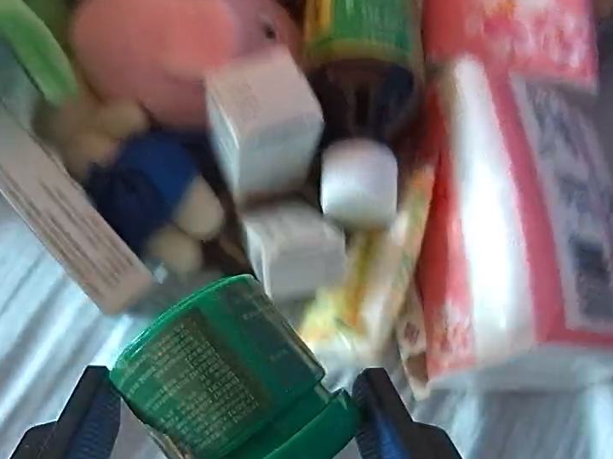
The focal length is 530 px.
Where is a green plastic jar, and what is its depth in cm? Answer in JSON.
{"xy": [220, 380], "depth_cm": 9.4}
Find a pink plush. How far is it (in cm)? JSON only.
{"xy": [163, 19], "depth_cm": 16.5}
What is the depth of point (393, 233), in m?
0.157
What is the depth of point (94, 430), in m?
0.092
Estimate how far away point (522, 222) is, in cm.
13.5
